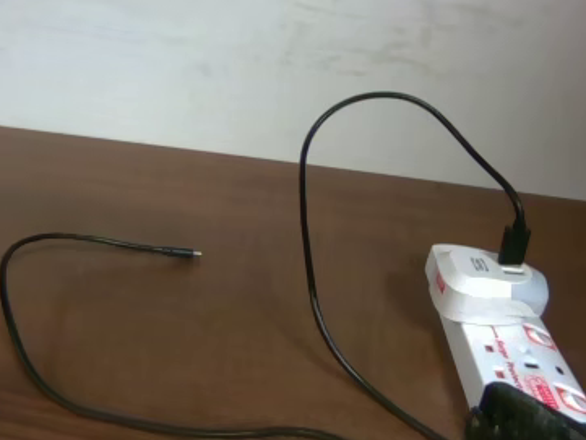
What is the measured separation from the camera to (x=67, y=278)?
0.380 m

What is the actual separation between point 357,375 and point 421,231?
22.3 cm

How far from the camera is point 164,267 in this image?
41.1 centimetres

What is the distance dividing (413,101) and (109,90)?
13.42 inches

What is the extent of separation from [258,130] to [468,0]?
9.95 inches

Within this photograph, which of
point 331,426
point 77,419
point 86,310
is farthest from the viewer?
point 86,310

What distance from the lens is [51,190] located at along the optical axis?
48.7 centimetres

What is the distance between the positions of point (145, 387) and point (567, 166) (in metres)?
0.542

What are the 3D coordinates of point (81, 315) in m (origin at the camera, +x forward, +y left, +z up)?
(0.348, 0.145, -0.066)

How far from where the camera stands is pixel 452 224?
0.548 meters

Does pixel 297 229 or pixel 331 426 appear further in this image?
pixel 297 229

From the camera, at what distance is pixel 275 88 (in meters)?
0.588

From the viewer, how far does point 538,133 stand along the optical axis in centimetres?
61.8

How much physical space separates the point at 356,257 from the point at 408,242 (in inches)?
2.53

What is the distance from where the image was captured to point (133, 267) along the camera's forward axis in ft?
1.329

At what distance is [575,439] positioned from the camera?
0.076 metres

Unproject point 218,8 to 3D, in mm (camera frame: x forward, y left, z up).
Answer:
(545, 79, 222)

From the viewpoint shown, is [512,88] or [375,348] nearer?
[375,348]

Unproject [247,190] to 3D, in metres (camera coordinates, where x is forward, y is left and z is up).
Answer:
(0.547, 0.048, 0.030)

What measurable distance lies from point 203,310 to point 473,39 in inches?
15.90

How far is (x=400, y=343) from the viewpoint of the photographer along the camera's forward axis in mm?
379

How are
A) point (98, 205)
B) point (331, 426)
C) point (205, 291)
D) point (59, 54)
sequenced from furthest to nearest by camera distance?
1. point (59, 54)
2. point (98, 205)
3. point (205, 291)
4. point (331, 426)

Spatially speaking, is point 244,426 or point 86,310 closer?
point 244,426
